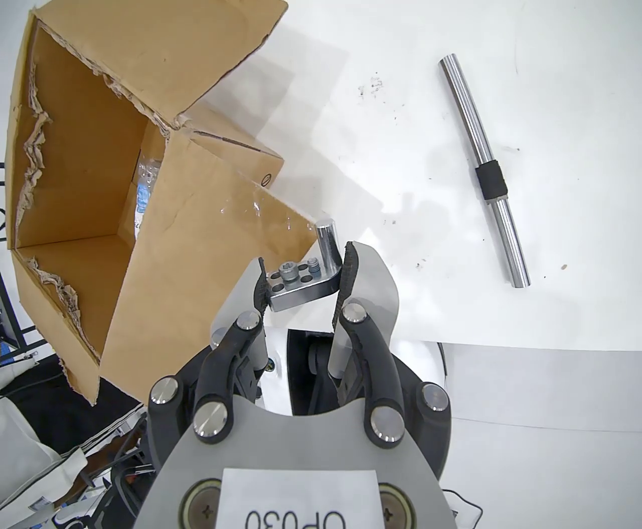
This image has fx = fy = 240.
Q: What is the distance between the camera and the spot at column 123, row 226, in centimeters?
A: 45
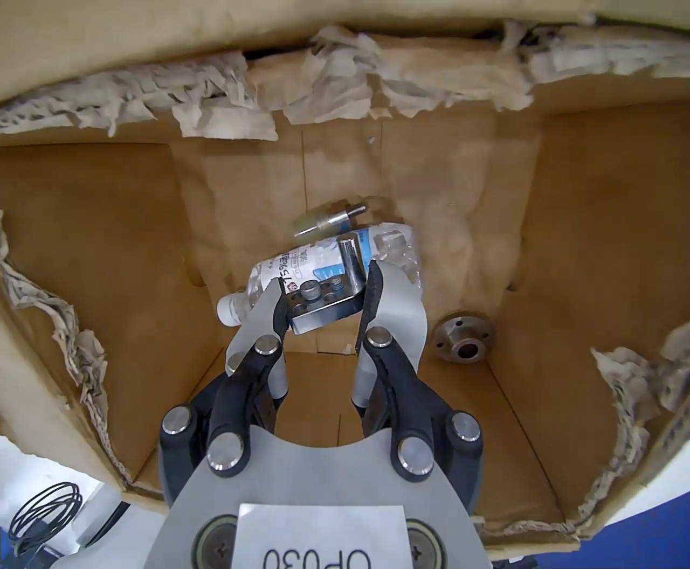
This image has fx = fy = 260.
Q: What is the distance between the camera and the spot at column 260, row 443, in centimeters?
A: 6
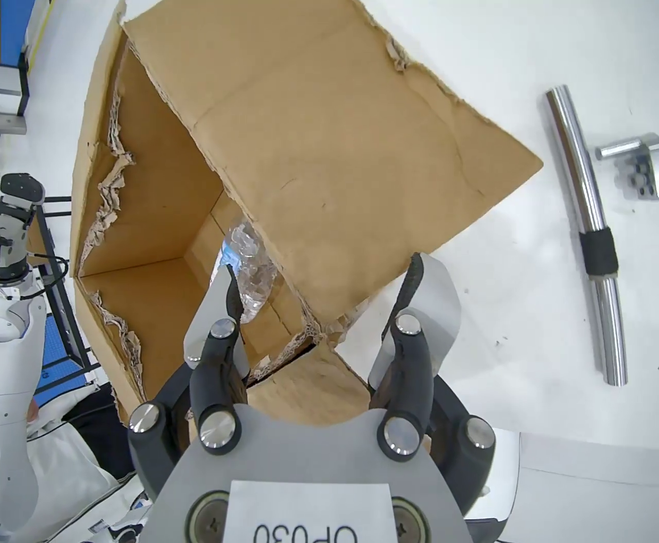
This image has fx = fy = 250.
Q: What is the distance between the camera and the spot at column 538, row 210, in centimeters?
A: 18
